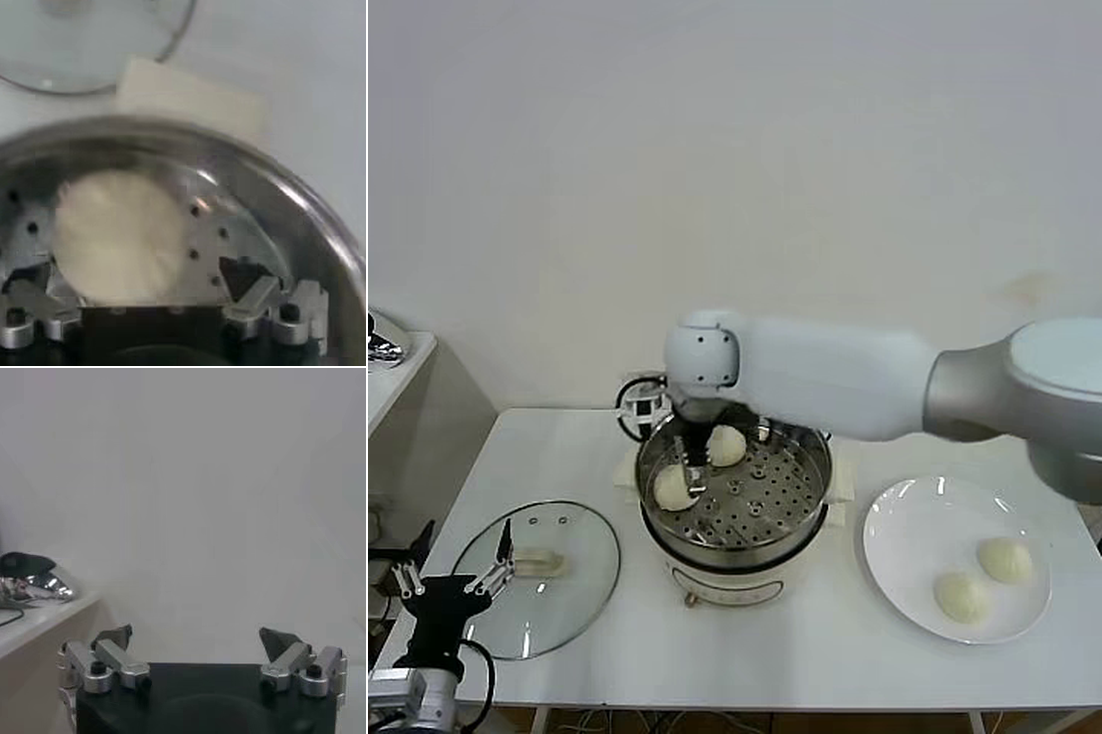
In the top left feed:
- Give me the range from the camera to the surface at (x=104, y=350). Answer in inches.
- It's roughly 5.6 inches from the lens.
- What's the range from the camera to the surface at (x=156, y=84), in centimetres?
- Somewhere near 21.6 centimetres.
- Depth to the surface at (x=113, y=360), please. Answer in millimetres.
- Somewhere near 136 millimetres.
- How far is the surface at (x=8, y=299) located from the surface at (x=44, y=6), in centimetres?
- It comes to 31.9 centimetres.
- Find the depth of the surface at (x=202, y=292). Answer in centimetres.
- I'd say 28.4 centimetres.
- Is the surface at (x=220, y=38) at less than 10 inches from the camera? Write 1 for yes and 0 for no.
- 0
